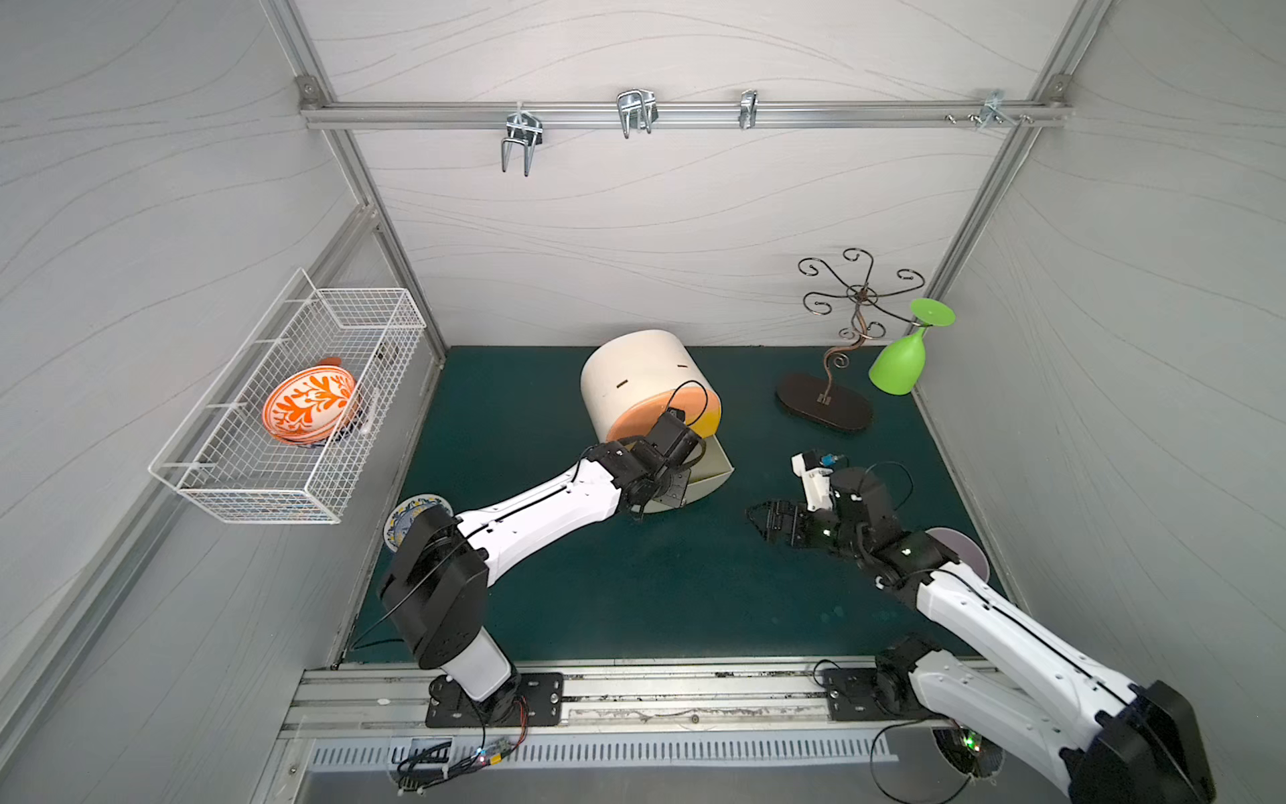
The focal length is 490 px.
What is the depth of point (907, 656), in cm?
66.1
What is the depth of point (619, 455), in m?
0.61
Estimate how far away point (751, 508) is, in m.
0.77
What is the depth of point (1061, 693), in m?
0.44
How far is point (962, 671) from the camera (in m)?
0.61
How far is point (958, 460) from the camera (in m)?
1.09
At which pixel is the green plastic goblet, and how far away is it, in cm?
(894, 370), 89.4 cm
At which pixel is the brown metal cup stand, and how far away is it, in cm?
(826, 403), 111.4 cm
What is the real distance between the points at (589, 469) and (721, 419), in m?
0.42
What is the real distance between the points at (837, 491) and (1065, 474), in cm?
44.6
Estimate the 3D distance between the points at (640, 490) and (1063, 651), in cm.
44.5
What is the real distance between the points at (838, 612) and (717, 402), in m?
0.42
